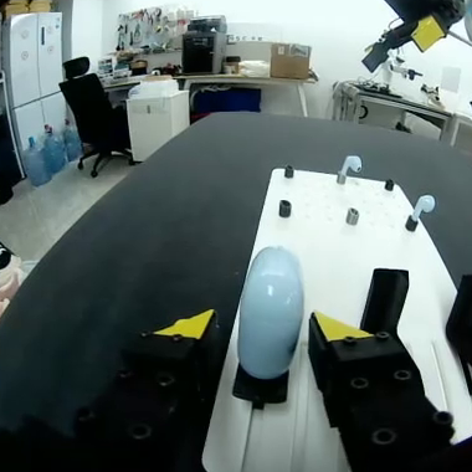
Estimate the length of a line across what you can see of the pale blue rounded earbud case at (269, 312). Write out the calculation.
Actual size ~ 2.3 cm
Endpoints: (238, 310), (303, 315)
Size in the image = sqrt((303 - 238)**2 + (315 - 310)**2) = 65 px
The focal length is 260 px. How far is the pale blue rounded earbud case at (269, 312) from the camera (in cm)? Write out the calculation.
Depth = focal length * actual size / size in the image = 260 * 2.3 / 65 = 9.2 cm
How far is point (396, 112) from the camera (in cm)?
272.0
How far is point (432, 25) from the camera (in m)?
0.168
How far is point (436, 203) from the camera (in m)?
0.291
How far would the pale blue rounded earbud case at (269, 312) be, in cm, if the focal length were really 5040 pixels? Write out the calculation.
Depth = focal length * actual size / size in the image = 5040 * 2.3 / 65 = 178.3 cm
